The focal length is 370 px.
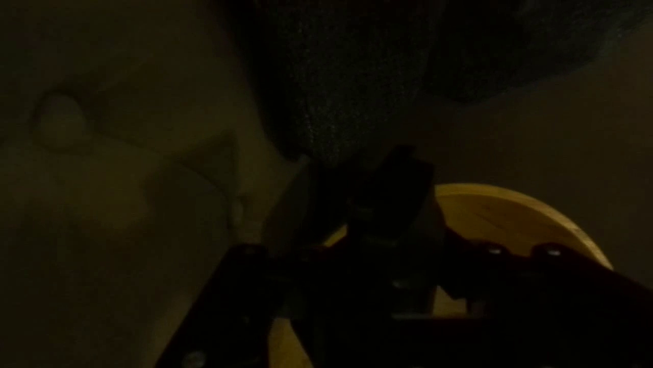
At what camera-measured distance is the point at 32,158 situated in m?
0.119

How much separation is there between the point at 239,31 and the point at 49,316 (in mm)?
149

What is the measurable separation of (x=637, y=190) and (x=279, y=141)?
35.3cm

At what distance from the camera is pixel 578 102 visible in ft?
1.099

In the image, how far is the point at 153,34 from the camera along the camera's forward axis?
0.493 feet

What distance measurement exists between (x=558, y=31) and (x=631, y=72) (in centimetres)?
16.9

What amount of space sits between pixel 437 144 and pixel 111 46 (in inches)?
10.68

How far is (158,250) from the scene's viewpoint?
6.84 inches

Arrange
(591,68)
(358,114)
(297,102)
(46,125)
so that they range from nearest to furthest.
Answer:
(46,125)
(297,102)
(358,114)
(591,68)

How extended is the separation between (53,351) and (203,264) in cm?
8.0

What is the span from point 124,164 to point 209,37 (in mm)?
72

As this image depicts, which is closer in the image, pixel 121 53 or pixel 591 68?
pixel 121 53

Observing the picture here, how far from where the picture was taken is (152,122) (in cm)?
16.1

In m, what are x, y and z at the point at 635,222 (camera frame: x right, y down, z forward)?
(0.308, 0.036, 0.377)

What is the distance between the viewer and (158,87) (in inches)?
6.26

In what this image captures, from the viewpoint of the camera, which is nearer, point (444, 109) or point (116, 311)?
point (116, 311)

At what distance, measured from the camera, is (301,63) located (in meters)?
0.199

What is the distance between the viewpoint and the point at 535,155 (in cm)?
34.8

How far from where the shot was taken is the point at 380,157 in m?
0.341

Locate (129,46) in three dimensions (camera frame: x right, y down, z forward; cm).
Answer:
(-7.6, -5.3, 14.2)

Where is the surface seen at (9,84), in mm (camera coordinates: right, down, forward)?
(-94, -30, 110)

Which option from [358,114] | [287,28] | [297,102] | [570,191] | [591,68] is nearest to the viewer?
[287,28]

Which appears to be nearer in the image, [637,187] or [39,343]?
[39,343]
